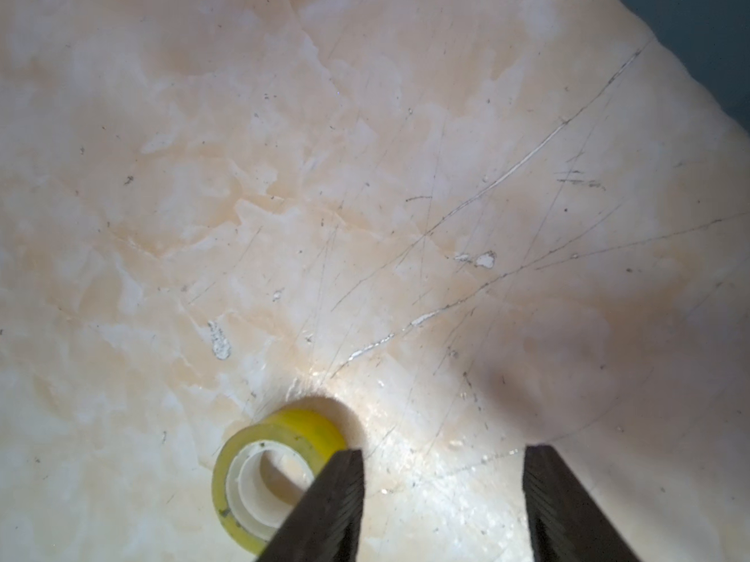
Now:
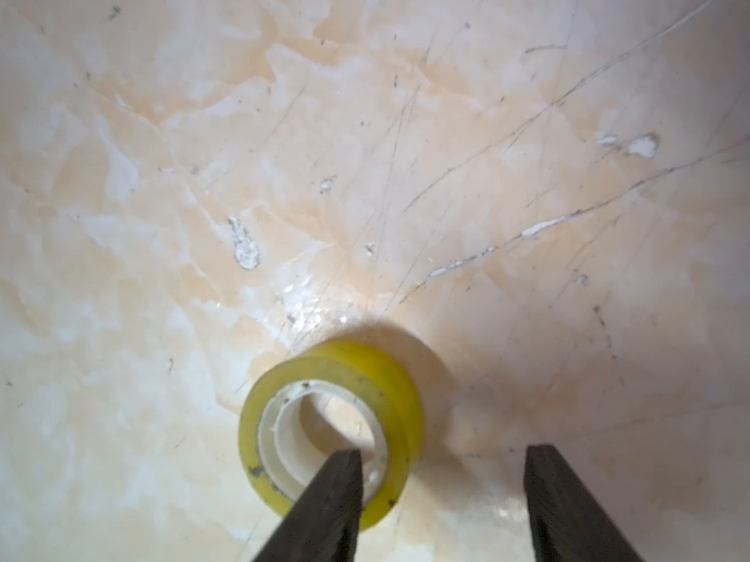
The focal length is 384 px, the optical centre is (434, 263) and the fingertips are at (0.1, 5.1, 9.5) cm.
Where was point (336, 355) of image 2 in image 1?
[281, 420]
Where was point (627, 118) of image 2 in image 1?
[474, 242]
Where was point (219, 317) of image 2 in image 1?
[201, 396]
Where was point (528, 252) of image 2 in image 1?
[417, 336]
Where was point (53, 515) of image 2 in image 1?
out of view
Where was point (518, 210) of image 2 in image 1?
[408, 307]
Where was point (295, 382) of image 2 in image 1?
[252, 442]
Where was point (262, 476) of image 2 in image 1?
[228, 516]
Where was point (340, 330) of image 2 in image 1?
[288, 401]
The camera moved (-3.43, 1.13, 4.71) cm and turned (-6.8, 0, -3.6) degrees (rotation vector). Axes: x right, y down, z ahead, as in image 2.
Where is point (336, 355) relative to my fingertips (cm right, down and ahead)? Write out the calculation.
Same point in image 1: (281, 420)
Lens distortion: small
Without the rotation = (281, 420) rotated by (6.8, 0, 3.6) degrees = (279, 360)
Disparity in x = 279 - 336 = -57 px
Pixels from centre = 279 - 434 = -155 px
Depth = (focal length * move right - pixels from centre * move ahead) / disparity = (384 * (-3.43) - (-155) * 4.71) / (-57) = (-1317.12 - (-730.05)) / (-57) = -587.07 / (-57) = 10.3 cm
Right of the camera: about -2.7 cm
Down from the camera: about 2.3 cm
From the fingertips = (right, down, depth) - fingertips = (-2.7, 2.3, 10.3) - (0.1, 5.1, 9.5) = (-2.8, -2.8, 0.8) cm
If I closed now, would that point be between the fingertips? no
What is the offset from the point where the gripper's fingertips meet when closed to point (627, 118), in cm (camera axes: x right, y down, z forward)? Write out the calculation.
Same point in image 1: (474, 242)
Lens distortion: small
Without the rotation = (474, 242) rotated by (6.8, 0, 3.6) degrees = (477, 198)
Disparity in x = 477 - 627 = -150 px
Pixels from centre = 477 - 434 = 43 px
Depth = (focal length * move right - pixels from centre * move ahead) / disparity = (384 * (-3.43) - 43 * 4.71) / (-150) = (-1317.12 - 202.53) / (-150) = -1519.65 / (-150) = 10.1 cm
Right of the camera: about 5.1 cm
Down from the camera: about -3.6 cm
From the fingertips = (right, down, depth) - fingertips = (5.1, -3.6, 10.1) - (0.1, 5.1, 9.5) = (5.0, -8.7, 0.6) cm
If I closed now, would that point be between the fingertips? no
